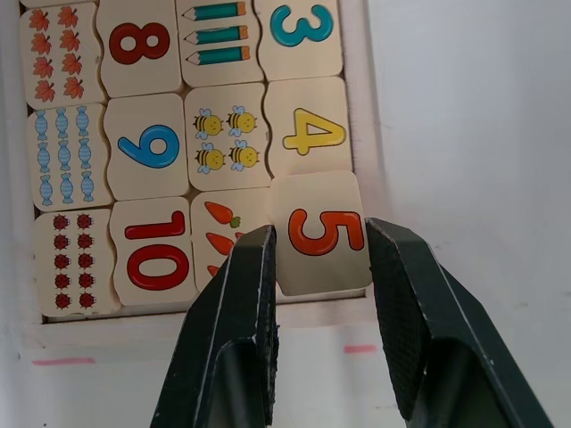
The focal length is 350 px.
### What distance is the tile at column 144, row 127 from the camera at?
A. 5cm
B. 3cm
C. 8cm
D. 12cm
D

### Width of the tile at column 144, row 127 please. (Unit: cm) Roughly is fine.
3cm

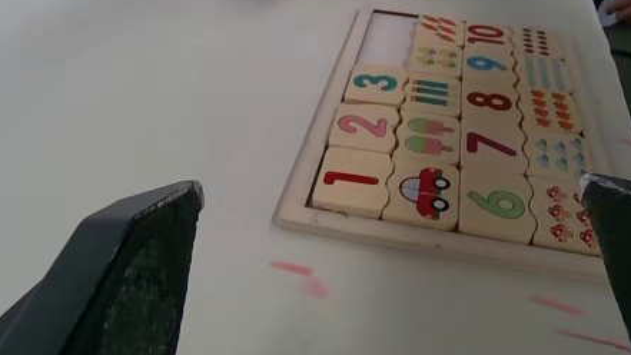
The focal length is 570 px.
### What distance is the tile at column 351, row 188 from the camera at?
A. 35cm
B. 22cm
B

